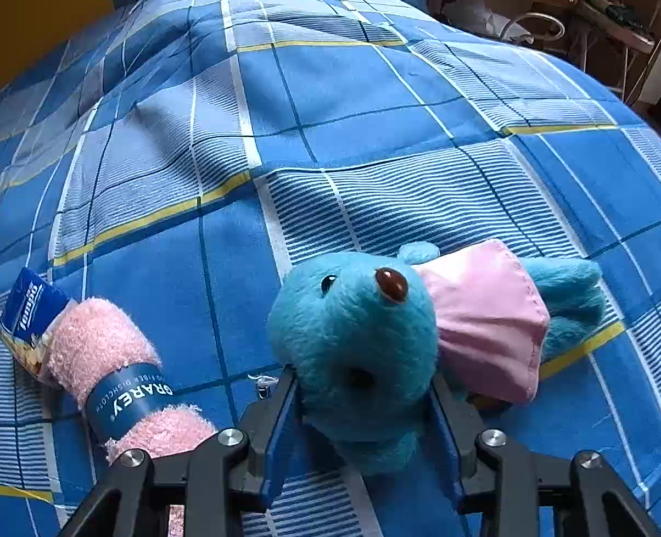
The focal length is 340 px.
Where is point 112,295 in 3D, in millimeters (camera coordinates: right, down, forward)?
(-129, 14, 169)

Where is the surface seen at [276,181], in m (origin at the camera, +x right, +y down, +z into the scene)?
(-0.031, -0.050, 0.189)

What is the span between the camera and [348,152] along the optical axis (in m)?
0.21

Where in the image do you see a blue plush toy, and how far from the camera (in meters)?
[358,318], 0.088 meters

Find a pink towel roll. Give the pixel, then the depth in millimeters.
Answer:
[105,356], 118 millimeters

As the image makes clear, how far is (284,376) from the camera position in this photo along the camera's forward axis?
101mm

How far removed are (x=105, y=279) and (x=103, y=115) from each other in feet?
0.70

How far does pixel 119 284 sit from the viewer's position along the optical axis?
17.2 cm

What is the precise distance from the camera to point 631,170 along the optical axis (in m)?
0.19

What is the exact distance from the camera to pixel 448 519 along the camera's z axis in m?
0.10

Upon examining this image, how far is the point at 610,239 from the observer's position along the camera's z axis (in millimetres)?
163

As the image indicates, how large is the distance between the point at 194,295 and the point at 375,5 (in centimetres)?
47.1

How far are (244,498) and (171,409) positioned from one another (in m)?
0.07

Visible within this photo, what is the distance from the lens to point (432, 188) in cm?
18.6

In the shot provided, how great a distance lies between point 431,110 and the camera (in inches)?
8.88

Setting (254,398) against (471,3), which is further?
(471,3)

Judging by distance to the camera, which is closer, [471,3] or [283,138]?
[283,138]

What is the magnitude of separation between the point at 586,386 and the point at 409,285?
125mm

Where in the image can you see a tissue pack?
(28, 312)

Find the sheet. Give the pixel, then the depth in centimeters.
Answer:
(369,120), 22.2 centimeters

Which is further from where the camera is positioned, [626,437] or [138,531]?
[626,437]
